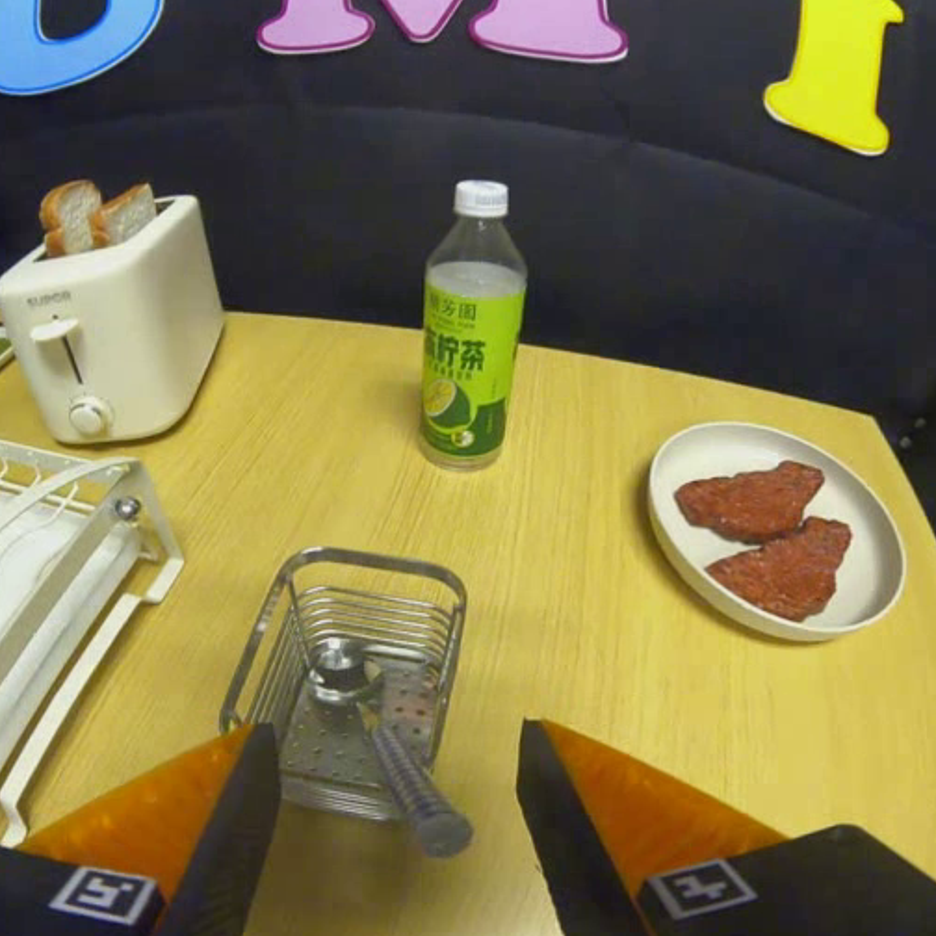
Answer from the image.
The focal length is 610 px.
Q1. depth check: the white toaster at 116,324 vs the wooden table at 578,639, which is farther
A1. the white toaster

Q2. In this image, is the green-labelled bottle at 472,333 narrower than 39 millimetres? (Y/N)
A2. N

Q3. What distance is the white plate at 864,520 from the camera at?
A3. 34.1 centimetres

